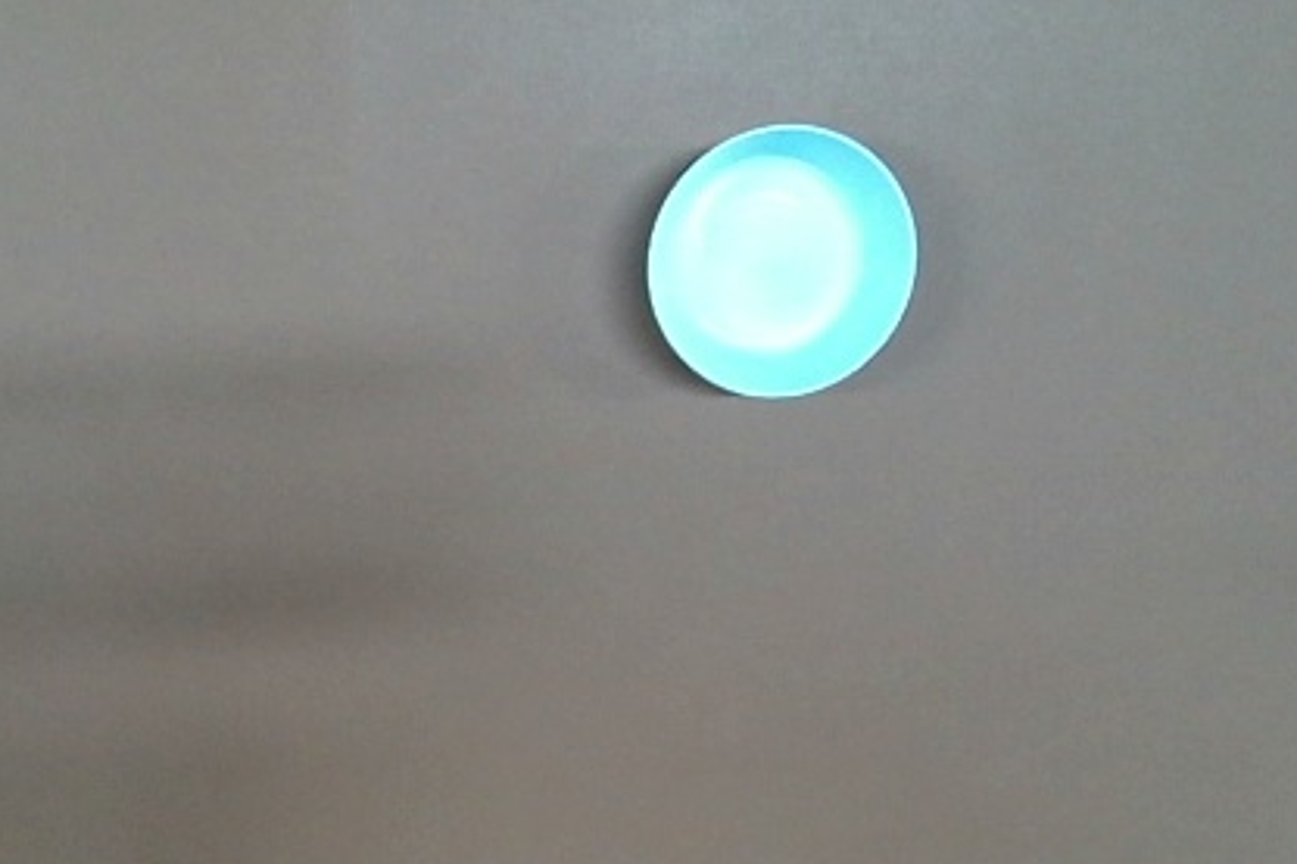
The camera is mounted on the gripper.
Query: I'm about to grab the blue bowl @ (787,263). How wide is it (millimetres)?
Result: approximately 121 millimetres
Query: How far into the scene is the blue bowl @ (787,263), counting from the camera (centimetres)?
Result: approximately 57.6 centimetres
